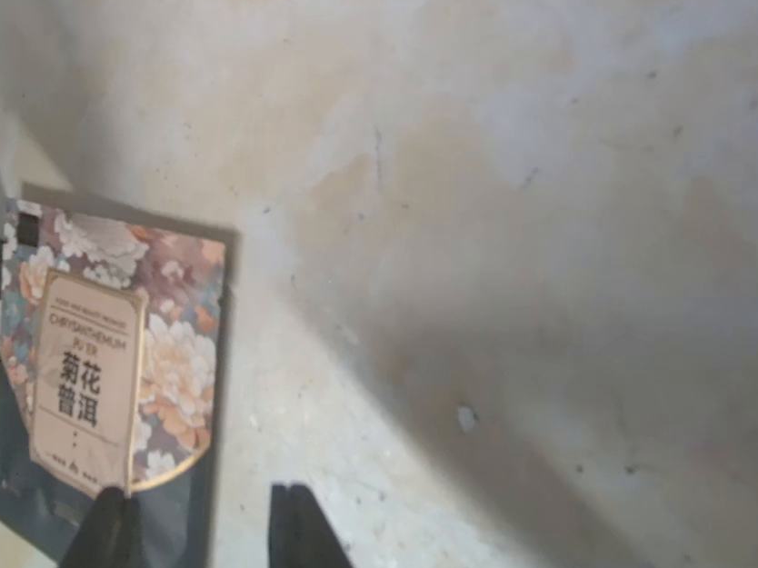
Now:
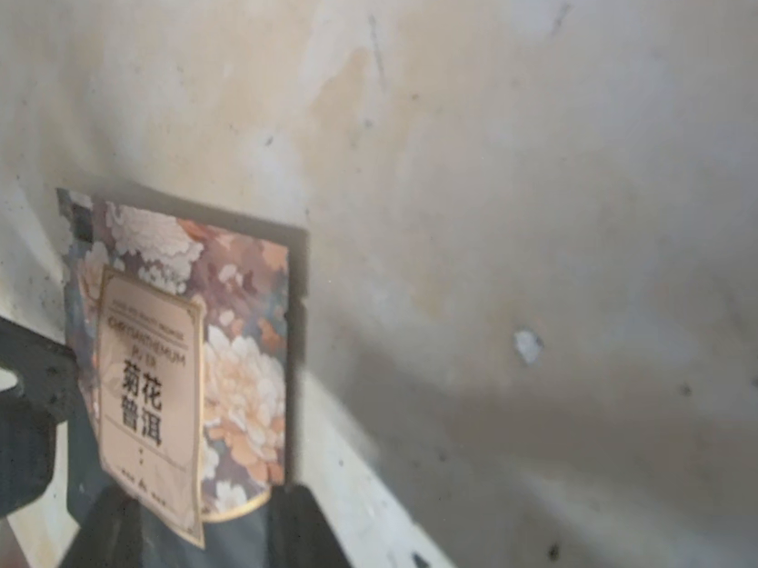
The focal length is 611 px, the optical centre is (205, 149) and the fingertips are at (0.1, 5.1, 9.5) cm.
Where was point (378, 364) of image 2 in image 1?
[340, 416]
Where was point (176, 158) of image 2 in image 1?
[170, 203]
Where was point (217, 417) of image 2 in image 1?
[152, 395]
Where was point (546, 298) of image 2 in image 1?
[486, 384]
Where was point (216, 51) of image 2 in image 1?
[227, 120]
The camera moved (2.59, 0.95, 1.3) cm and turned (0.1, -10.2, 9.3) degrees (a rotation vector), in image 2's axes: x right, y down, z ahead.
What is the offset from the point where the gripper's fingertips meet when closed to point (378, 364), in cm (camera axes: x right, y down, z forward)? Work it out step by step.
Match in image 1: (340, 416)
Lens distortion: small
Corrected for the turn = (340, 416) rotated by (-0.1, 10.2, -9.3) degrees = (505, 398)
Disparity in x = 505 − 378 = 127 px
Pixels from centre = 505 − 205 = 300 px
Depth = (focal length × move right − pixels from centre × move ahead) ÷ disparity = (611 × 2.59 − 300 × 1.3) ÷ 127 = (1582.49 − 390) ÷ 127 = 1192.49 ÷ 127 = 9.4 cm
Right of the camera ≈ 2.6 cm
Down from the camera ≈ 3.1 cm
Offset = (right, down, depth) − fingertips = (2.6, 3.1, 9.4) − (0.1, 5.1, 9.5) = (2.5, -2.0, -0.1) cm
Is that point where the fingertips would close? no
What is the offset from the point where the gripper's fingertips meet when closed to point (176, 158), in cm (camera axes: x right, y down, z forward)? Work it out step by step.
Match in image 1: (170, 203)
Lens distortion: small
Corrected for the turn = (170, 203) rotated by (-0.1, 10.2, -9.3) degrees = (288, 201)
Disparity in x = 288 − 176 = 112 px
Pixels from centre = 288 − 205 = 83 px
Depth = (focal length × move right − pixels from centre × move ahead) ÷ disparity = (611 × 2.59 − 83 × 1.3) ÷ 112 = (1582.49 − 107.9) ÷ 112 = 1474.59 ÷ 112 = 13.2 cm
Right of the camera = (x − centre x) × depth ÷ focal length = (176 − 205) × 13.2 ÷ 611 = -0.6 cm
Down from the camera = (y − centre y) × depth ÷ focal length = (158 − 149) × 13.2 ÷ 611 = 0.2 cm
Offset = (right, down, depth) − fingertips = (-0.6, 0.2, 13.2) − (0.1, 5.1, 9.5) = (-0.7, -4.9, 3.7) cm
Is that point where the fingertips would close? no
